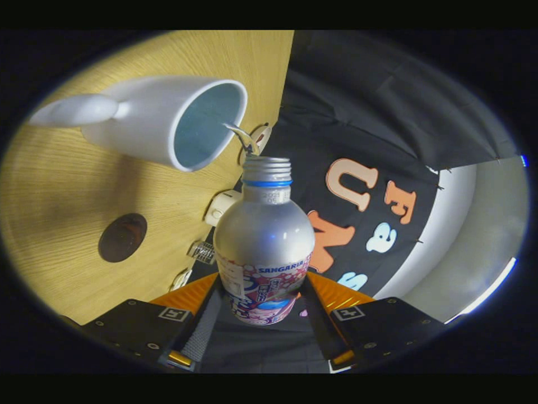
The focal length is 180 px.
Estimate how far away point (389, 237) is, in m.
0.78
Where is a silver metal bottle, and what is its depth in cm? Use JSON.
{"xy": [263, 240], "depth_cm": 9.6}
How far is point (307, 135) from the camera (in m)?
0.78
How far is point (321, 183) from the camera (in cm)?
78.9
